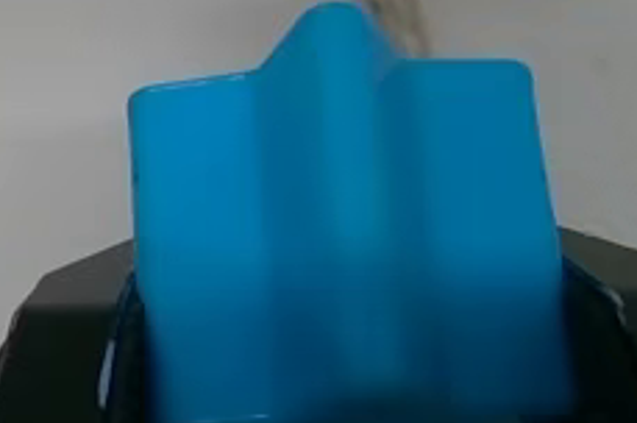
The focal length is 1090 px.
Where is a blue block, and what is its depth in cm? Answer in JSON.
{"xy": [349, 254], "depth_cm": 7.0}
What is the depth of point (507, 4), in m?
0.108
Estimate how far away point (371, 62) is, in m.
0.075
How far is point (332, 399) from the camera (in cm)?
7.0
